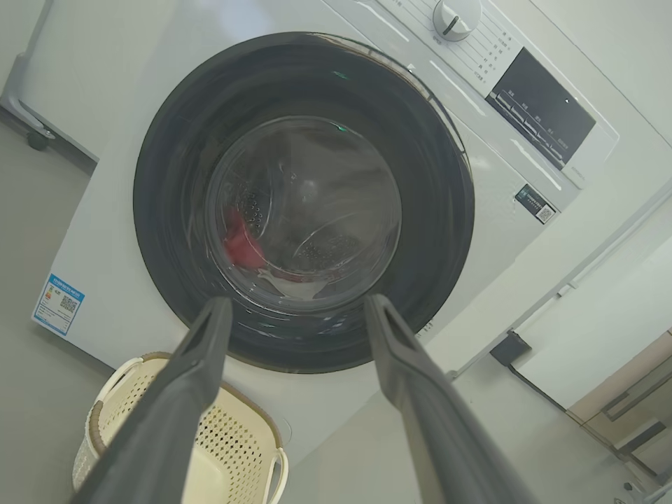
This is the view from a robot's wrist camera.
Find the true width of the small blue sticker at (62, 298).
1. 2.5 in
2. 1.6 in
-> 1.
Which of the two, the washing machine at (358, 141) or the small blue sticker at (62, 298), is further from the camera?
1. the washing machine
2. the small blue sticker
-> 2.
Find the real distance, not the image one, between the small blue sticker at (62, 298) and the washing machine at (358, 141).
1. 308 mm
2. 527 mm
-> 2.
